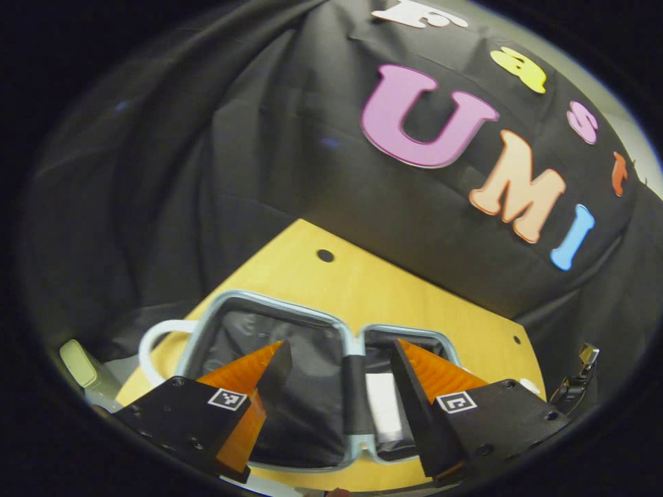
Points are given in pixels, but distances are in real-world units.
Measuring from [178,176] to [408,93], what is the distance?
2.355 ft

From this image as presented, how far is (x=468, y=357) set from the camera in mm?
441

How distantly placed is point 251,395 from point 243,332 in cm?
25.9

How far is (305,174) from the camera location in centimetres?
63.9

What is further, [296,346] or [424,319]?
[424,319]

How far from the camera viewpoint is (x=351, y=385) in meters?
0.247

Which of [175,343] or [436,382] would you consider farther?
[175,343]

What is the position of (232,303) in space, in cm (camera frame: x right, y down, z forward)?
(-15.8, 9.7, 31.5)

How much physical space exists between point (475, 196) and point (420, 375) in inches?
23.77

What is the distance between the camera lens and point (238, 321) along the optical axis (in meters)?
0.307

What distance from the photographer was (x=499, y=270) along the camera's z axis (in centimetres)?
60.2

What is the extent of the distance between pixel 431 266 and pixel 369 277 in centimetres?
23.4

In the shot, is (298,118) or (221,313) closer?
(221,313)

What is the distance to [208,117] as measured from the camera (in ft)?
1.642

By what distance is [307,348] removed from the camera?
30.7cm

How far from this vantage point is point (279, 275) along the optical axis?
49.6cm

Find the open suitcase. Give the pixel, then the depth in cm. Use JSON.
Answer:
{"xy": [312, 386], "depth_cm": 25.2}

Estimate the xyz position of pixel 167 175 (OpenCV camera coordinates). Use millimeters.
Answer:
(-508, -255, 505)
